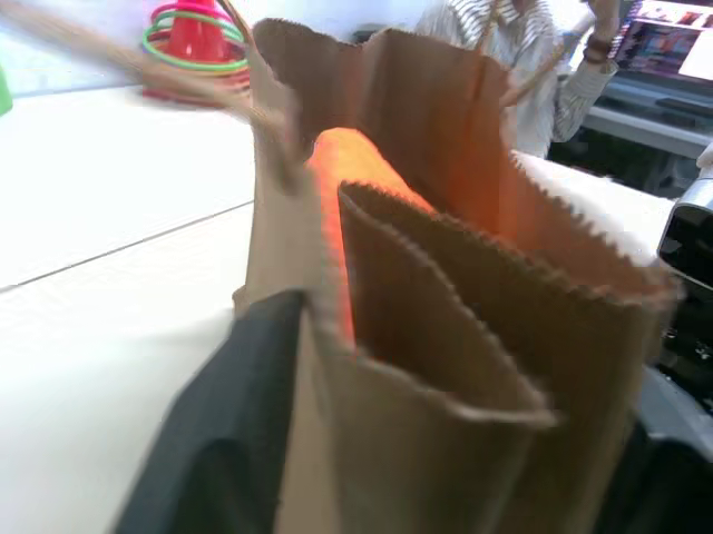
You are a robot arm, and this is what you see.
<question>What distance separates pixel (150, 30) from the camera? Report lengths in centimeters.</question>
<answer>64.1 cm.</answer>
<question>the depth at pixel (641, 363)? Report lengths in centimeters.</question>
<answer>6.5 cm.</answer>
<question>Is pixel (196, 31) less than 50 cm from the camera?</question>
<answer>No.</answer>
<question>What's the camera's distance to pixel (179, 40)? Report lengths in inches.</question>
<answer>24.9 in.</answer>
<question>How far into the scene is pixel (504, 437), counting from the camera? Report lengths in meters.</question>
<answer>0.066 m.</answer>
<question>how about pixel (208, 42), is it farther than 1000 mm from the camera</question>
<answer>No.</answer>
